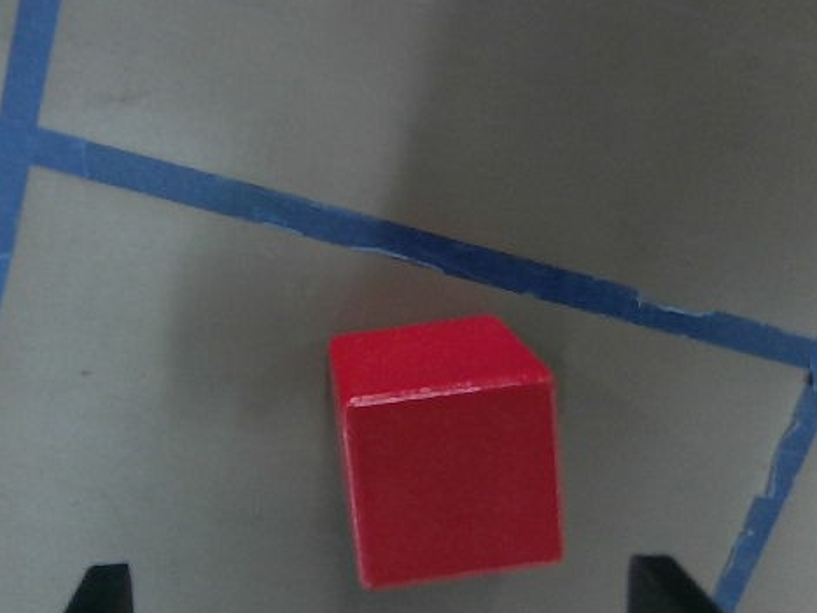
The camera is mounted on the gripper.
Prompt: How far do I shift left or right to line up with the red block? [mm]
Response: Right: 15 mm.

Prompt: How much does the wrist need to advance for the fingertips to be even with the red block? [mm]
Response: About 9 mm.

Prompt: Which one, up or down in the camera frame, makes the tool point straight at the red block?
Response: Up.

